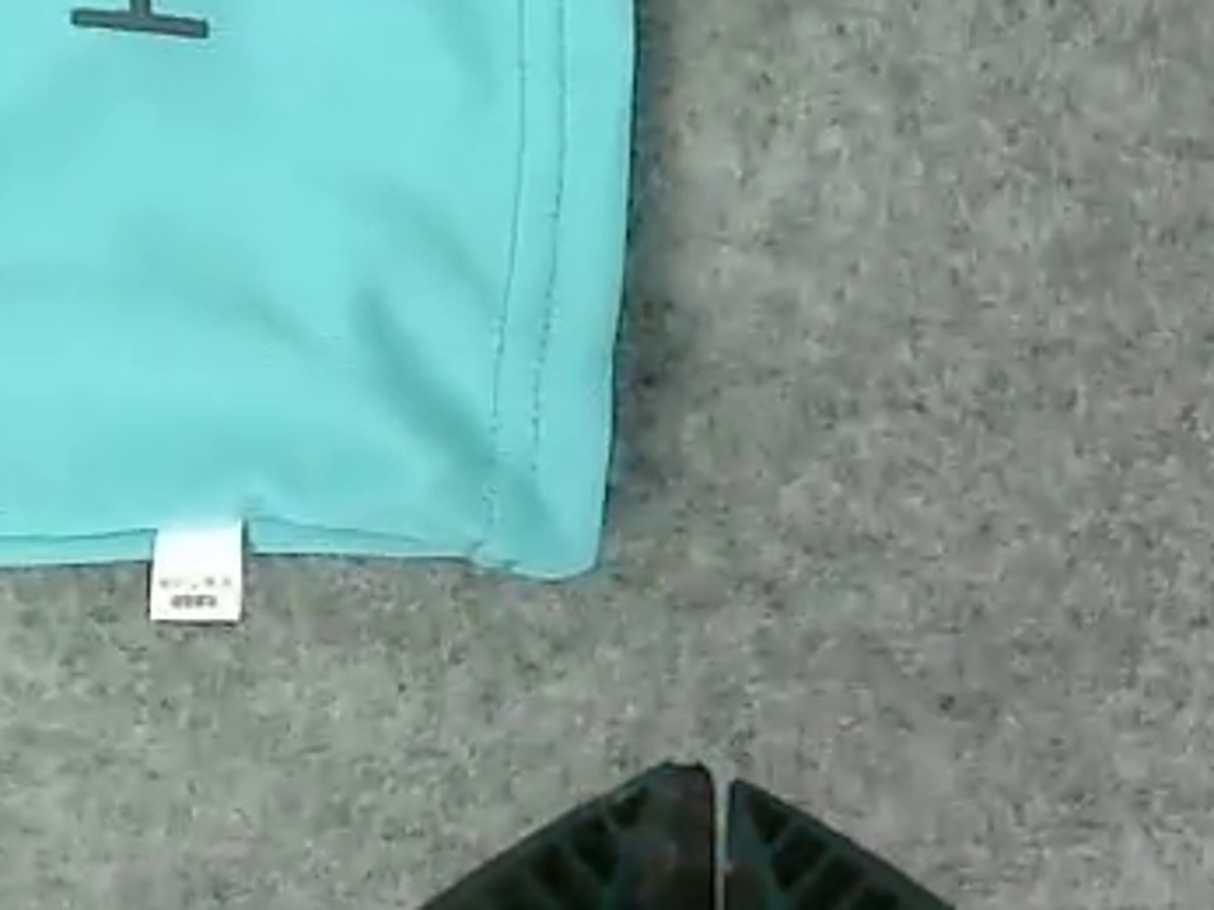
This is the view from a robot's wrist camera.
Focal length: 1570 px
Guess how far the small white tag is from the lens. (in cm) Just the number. 25.2
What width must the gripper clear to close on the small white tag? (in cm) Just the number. 1.4
